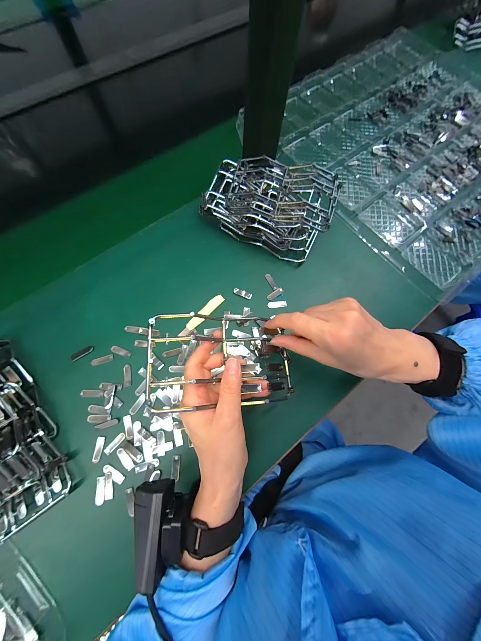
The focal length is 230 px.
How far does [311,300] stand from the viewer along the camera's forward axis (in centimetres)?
35.5

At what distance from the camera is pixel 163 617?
19.0cm

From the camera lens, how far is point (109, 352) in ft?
1.031

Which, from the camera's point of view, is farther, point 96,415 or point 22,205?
point 22,205

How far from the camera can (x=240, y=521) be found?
0.732ft

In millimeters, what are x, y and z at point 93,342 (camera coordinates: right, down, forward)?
(-202, 30, 319)

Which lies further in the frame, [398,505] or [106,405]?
[106,405]

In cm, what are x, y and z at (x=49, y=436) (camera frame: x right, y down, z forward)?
(-22.8, 13.9, 27.7)

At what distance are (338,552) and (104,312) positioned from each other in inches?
14.30

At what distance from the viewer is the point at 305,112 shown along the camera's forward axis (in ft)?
1.550

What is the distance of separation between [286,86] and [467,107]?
481 mm

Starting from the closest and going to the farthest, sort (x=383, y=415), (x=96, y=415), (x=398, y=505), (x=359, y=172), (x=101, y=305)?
(x=398, y=505)
(x=96, y=415)
(x=101, y=305)
(x=359, y=172)
(x=383, y=415)

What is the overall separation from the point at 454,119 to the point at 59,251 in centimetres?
81.2

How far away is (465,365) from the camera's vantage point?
214 millimetres

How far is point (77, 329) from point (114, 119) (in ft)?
3.382

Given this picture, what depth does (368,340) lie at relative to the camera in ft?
0.674

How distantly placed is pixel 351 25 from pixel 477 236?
2036mm

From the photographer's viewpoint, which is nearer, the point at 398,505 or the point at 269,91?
the point at 398,505

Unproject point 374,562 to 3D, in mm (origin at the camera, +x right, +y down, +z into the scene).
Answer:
(93, 168, 161)

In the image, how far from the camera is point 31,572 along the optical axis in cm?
24.4

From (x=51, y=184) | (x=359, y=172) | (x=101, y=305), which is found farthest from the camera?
(x=51, y=184)

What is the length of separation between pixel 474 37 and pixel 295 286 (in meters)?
0.864

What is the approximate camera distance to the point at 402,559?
0.162m
